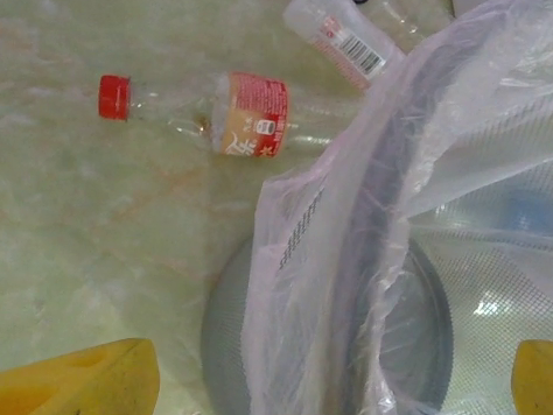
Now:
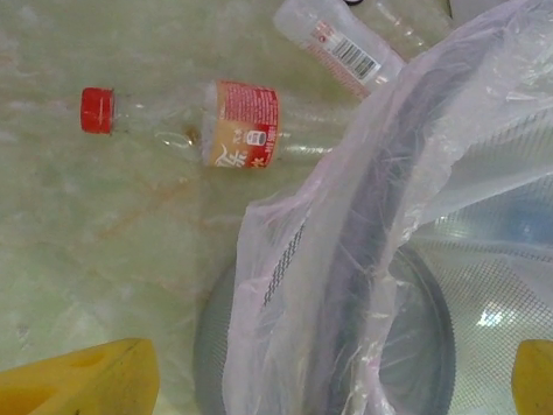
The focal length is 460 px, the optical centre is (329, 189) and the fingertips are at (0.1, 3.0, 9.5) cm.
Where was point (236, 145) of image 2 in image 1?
[246, 133]
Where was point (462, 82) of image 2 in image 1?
[469, 55]
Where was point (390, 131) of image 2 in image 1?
[405, 95]
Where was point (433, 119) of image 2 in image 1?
[443, 86]
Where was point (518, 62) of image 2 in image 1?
[518, 43]
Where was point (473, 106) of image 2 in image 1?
[478, 77]
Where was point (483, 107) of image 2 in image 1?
[487, 79]
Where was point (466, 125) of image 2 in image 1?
[471, 93]
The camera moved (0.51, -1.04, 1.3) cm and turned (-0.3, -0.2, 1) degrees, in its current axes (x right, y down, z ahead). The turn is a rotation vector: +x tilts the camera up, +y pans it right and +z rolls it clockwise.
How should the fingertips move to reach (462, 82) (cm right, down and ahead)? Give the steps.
In image 1: (469, 55)
Lens distortion: small
Without the rotation = (469, 55) rotated by (0.3, 0.2, -1) degrees = (469, 50)
Shift in y = 50 - 82 = -32 px
Pixels from centre = 50 - 189 = -139 px
Depth = (focal length * move down - pixels from centre * move ahead) / shift = (460 * (-1.04) - (-139) * 1.3) / (-32) = (-478.4 - (-180.7)) / (-32) = -297.7 / (-32) = 9.3 cm
Right of the camera = (x - centre x) * depth / focal length = (462 - 329) * 9.3 / 460 = 2.7 cm
Down from the camera = (y - centre y) * depth / focal length = (82 - 189) * 9.3 / 460 = -2.2 cm
Offset = (right, down, depth) - fingertips = (2.7, -2.2, 9.3) - (0.1, 3.0, 9.5) = (2.6, -5.2, -0.2) cm
Between the fingers? no
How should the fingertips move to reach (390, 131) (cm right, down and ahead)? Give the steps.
In image 1: (405, 95)
Lens distortion: small
Without the rotation = (405, 95) rotated by (0.3, 0.2, -1) degrees = (405, 91)
Shift in y = 91 - 131 = -40 px
Pixels from centre = 91 - 189 = -98 px
Depth = (focal length * move down - pixels from centre * move ahead) / shift = (460 * (-1.04) - (-98) * 1.3) / (-40) = (-478.4 - (-127.4)) / (-40) = -351 / (-40) = 8.8 cm
Right of the camera = (x - centre x) * depth / focal length = (390 - 329) * 8.8 / 460 = 1.2 cm
Down from the camera = (y - centre y) * depth / focal length = (131 - 189) * 8.8 / 460 = -1.1 cm
Offset = (right, down, depth) - fingertips = (1.2, -1.1, 8.8) - (0.1, 3.0, 9.5) = (1.1, -4.1, -0.7) cm
Between the fingers? no
